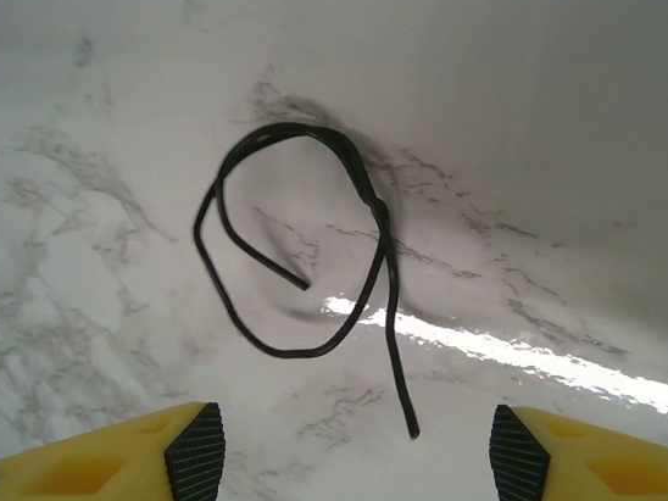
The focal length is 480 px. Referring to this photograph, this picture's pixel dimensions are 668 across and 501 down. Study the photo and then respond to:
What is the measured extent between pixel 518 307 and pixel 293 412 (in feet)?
0.302

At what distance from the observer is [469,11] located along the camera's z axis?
111 mm

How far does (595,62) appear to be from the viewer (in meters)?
0.101

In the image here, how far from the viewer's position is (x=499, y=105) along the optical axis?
0.113m

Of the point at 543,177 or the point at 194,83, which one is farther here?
the point at 194,83

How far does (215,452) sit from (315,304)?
0.070 m

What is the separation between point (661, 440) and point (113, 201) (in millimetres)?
197

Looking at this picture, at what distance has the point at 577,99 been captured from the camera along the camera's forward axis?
0.104m

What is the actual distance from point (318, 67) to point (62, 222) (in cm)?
14.7

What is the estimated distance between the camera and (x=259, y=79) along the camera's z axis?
0.145 metres

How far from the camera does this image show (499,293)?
0.409ft

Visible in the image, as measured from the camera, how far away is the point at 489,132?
116mm

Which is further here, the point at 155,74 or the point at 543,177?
the point at 155,74

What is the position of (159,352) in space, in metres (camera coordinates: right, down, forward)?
(-0.073, 0.043, 0.205)

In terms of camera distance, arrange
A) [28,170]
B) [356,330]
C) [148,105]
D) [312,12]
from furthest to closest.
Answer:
1. [28,170]
2. [148,105]
3. [356,330]
4. [312,12]

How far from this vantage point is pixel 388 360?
0.485ft

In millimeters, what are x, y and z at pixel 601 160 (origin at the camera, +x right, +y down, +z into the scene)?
(60, -20, 105)

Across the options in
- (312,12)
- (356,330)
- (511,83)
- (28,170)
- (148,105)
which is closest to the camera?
(511,83)

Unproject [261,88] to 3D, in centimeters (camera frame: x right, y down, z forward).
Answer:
(-2.2, -4.9, 14.6)

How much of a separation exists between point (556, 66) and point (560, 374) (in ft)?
0.250

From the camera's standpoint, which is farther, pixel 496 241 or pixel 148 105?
pixel 148 105

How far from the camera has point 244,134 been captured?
0.153 metres

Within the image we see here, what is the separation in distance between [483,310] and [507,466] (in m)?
0.050
